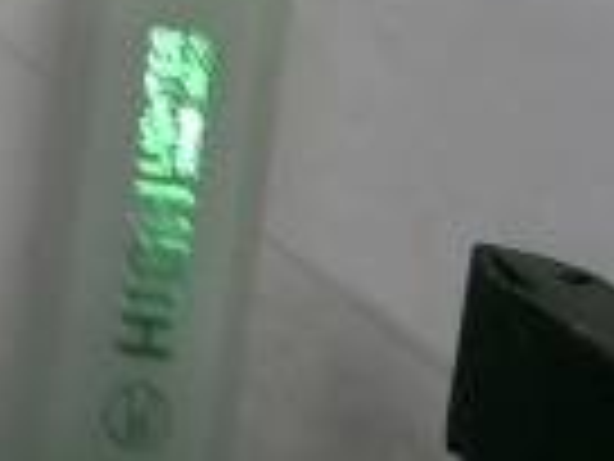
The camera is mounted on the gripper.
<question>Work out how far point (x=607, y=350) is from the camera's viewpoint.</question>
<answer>The depth is 8.3 cm.</answer>
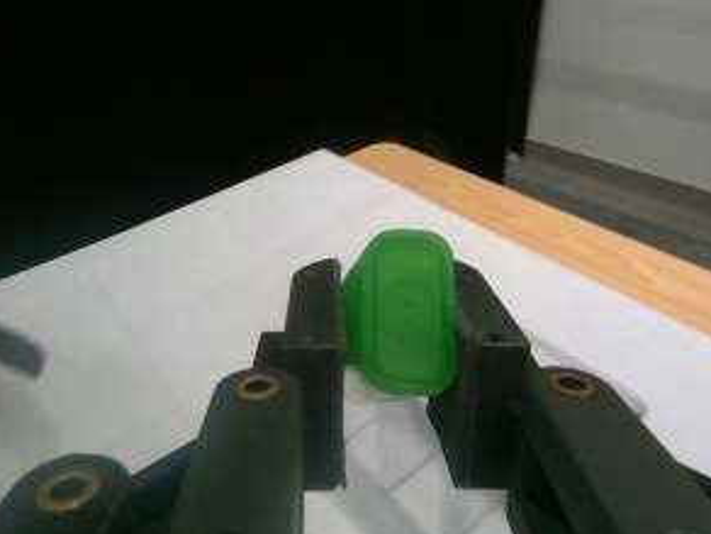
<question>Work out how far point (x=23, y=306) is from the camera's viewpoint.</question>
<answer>The depth is 43.9 cm.</answer>
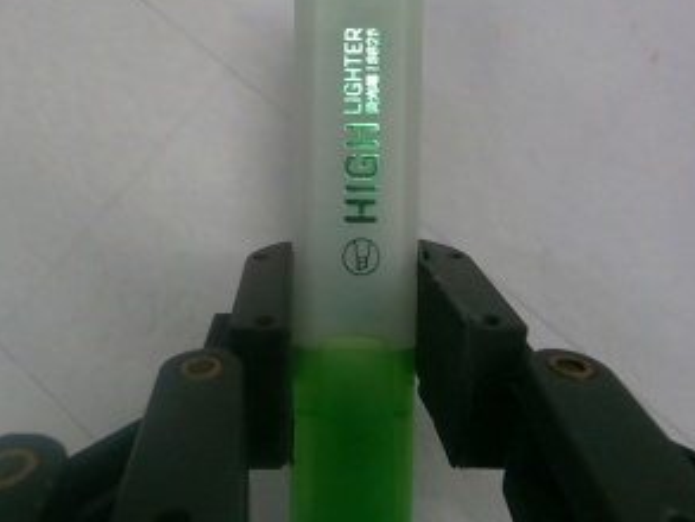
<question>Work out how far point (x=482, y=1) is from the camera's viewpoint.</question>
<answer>The depth is 13.9 cm.</answer>
